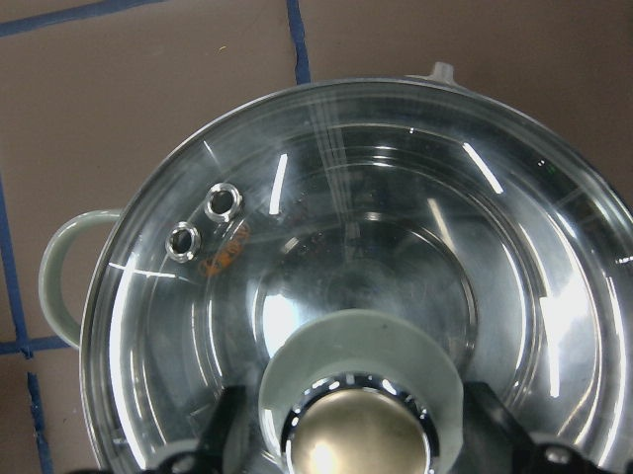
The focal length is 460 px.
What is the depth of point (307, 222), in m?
0.239
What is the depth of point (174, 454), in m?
0.108
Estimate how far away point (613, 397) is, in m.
0.182
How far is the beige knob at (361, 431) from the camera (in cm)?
13.4
